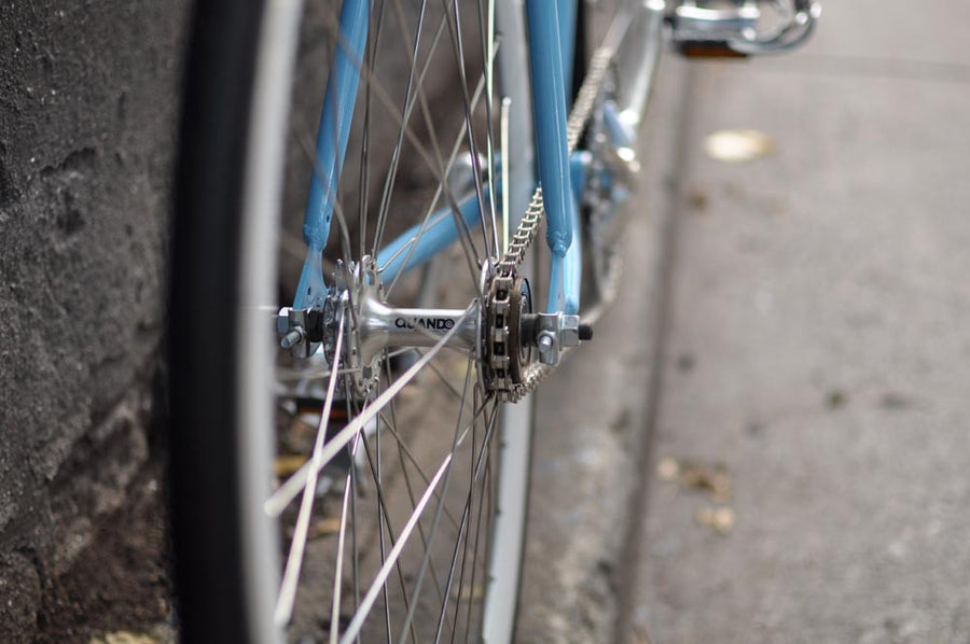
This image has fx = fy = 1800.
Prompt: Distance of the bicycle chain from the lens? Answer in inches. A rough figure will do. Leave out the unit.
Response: 41

